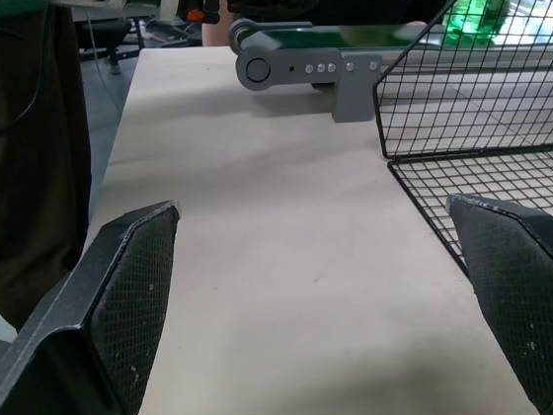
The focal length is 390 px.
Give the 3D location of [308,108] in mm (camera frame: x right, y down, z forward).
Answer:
(34, -106, 413)

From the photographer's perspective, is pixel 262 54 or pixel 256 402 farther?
pixel 262 54

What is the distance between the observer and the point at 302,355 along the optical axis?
183 millimetres

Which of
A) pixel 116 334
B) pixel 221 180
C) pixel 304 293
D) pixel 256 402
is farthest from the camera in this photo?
pixel 221 180

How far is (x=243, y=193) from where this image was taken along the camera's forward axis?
0.954ft

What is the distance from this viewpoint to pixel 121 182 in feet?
0.99

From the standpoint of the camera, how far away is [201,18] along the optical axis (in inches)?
11.57

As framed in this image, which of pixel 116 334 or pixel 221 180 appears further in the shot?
pixel 221 180

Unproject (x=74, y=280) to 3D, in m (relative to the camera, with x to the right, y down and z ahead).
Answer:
(-0.033, 0.012, 0.064)

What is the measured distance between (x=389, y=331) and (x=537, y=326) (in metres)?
0.13

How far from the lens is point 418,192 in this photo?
0.968 ft

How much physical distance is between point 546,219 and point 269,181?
0.24 meters

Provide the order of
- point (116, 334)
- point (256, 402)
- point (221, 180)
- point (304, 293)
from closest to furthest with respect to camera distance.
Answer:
point (116, 334) < point (256, 402) < point (304, 293) < point (221, 180)

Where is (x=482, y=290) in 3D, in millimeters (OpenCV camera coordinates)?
(47, 19, 89)

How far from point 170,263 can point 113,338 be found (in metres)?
0.03

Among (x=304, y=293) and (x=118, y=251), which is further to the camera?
(x=304, y=293)

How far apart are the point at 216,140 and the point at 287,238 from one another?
14.7 cm

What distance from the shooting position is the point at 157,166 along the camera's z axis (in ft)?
1.05

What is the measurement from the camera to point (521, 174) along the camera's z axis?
1.033 feet

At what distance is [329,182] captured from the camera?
0.30m

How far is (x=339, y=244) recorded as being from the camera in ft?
0.81

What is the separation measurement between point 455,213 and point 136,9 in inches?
10.52

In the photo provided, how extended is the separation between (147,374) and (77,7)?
263 mm
